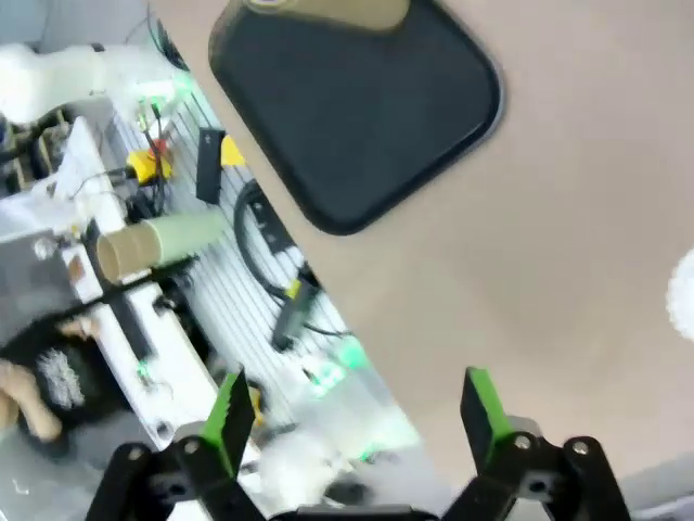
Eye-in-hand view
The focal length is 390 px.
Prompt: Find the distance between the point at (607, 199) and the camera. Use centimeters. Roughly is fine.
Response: 29 cm

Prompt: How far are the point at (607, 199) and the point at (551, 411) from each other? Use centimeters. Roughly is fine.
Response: 24 cm

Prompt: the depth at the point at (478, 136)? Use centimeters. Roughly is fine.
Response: 33 cm

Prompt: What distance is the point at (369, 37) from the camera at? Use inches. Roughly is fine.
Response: 14 in

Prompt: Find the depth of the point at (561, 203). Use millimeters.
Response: 315 mm

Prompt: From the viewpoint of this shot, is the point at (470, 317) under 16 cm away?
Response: no

